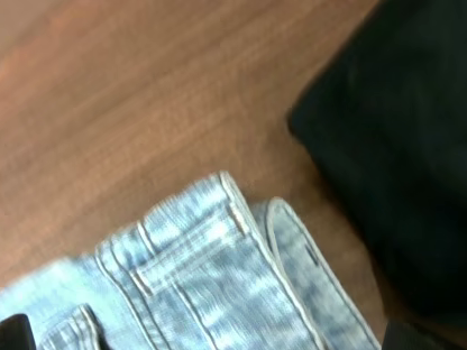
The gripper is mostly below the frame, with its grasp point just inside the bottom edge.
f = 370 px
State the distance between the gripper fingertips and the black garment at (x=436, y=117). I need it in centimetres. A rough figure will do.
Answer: 9
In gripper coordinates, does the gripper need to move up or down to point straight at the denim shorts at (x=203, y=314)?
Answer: down
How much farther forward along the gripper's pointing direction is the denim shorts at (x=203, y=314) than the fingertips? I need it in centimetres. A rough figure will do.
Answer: 8
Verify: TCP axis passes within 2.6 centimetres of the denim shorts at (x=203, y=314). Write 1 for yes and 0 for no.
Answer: 0
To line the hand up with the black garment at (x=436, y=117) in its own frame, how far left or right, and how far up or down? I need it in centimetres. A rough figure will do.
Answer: right 7; up 5
